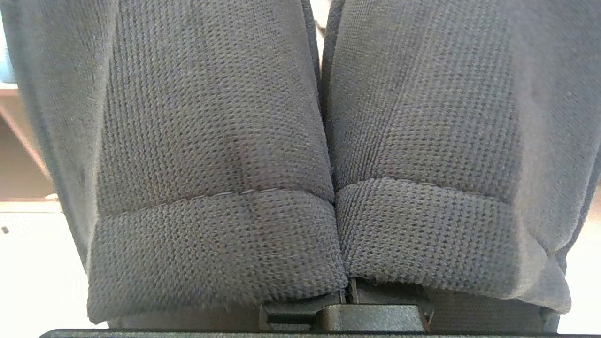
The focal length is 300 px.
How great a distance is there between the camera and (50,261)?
0.818m

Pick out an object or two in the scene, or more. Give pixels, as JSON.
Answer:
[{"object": "slippers", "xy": [211, 155]}]

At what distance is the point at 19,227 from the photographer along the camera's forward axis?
89.7cm

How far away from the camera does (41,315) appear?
2.343ft

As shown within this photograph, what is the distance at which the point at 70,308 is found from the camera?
0.727 meters

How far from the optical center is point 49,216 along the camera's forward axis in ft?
3.051

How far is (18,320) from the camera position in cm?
70.5

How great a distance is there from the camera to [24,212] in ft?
3.075
